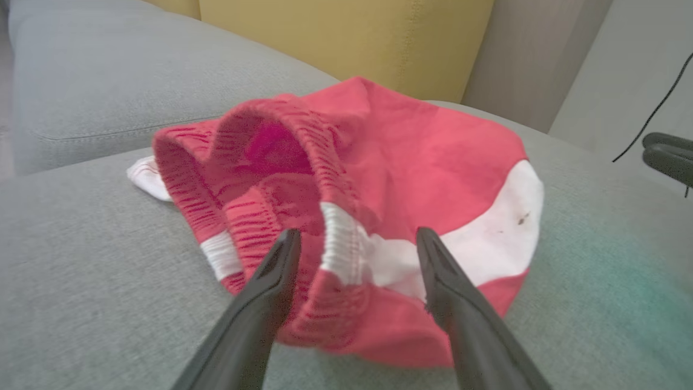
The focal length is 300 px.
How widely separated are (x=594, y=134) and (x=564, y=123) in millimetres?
90

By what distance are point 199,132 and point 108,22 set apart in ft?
3.014

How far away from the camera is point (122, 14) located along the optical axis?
0.885 m

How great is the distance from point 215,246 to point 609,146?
3.614 ft

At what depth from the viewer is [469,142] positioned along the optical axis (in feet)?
0.586

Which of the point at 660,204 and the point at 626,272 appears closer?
the point at 626,272

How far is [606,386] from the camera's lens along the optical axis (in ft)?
0.410

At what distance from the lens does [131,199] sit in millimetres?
190

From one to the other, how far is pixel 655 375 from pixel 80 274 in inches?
11.60

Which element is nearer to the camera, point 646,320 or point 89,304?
point 89,304

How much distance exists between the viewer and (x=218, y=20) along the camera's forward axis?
1.165 meters

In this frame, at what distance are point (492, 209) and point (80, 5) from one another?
1454 mm

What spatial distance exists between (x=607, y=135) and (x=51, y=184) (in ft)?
3.822

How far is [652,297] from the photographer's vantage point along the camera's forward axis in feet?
0.592

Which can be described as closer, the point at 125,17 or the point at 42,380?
the point at 42,380

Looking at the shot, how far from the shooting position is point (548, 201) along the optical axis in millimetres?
252

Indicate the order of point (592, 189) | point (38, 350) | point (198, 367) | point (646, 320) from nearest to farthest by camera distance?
point (198, 367) < point (38, 350) < point (646, 320) < point (592, 189)

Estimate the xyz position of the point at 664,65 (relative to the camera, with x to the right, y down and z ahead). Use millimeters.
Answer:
(805, -331, 697)

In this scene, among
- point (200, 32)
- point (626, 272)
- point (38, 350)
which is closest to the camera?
point (38, 350)

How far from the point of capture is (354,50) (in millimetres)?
683

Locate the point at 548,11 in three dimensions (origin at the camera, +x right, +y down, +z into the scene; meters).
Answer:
(0.444, -0.405, 0.640)

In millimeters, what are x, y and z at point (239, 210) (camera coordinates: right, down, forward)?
(-41, 6, 115)

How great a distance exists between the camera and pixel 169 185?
144mm
